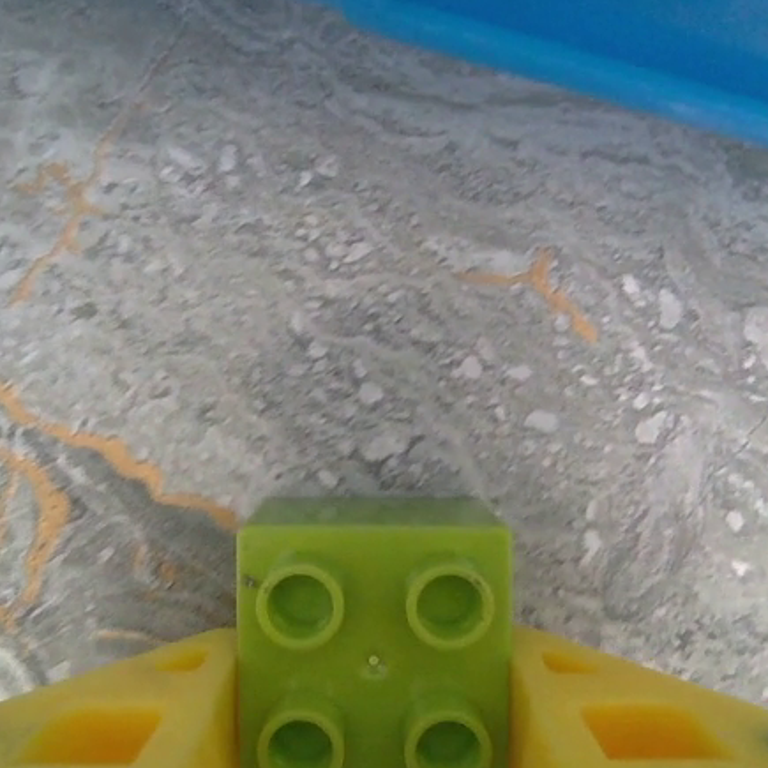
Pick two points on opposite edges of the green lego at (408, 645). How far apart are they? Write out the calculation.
Real span ≈ 3.1 cm
Edges: (239, 645), (509, 645)
Span in pixels = 509 - 239 = 270 px
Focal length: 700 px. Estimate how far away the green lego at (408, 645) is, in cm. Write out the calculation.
Distance = focal length * real span / span in pixels = 700 * 3.1 / 270 = 8.0 cm
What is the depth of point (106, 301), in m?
0.097
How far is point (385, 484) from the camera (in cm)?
9.8
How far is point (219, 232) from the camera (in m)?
0.097
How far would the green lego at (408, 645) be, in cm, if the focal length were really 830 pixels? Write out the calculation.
Distance = focal length * real span / span in pixels = 830 * 3.1 / 270 = 9.5 cm
